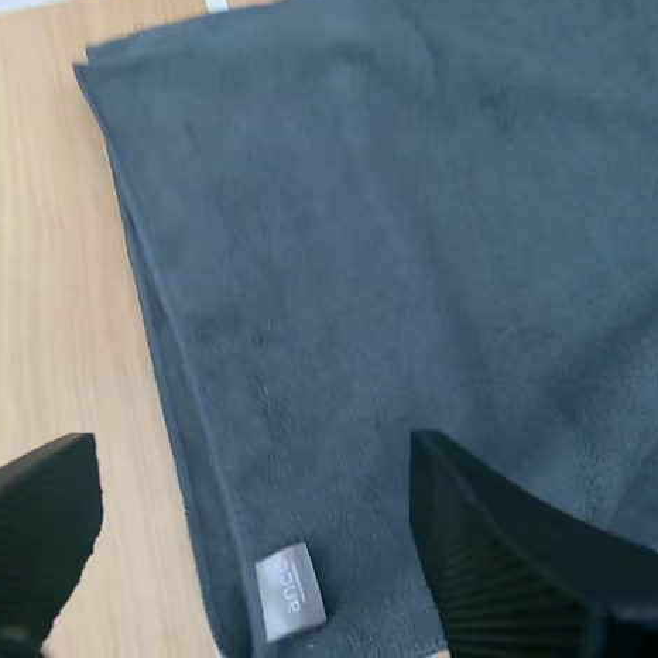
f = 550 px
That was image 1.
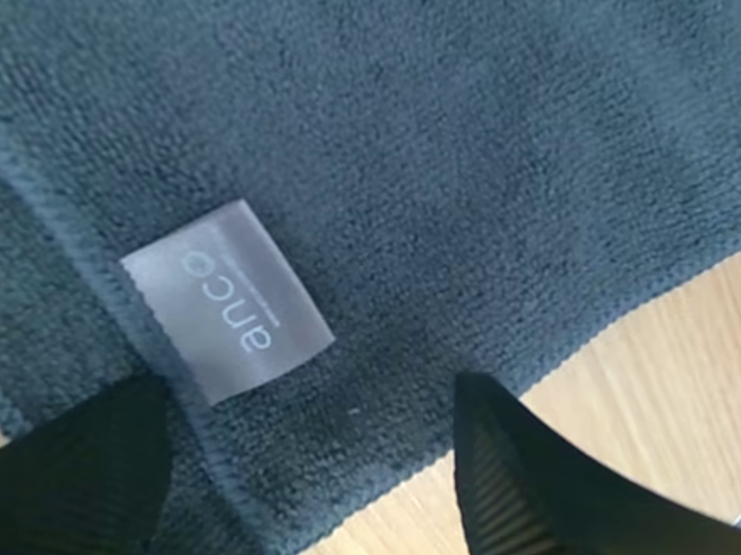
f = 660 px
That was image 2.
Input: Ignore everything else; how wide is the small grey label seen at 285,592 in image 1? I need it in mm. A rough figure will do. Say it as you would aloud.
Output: Twenty-seven millimetres
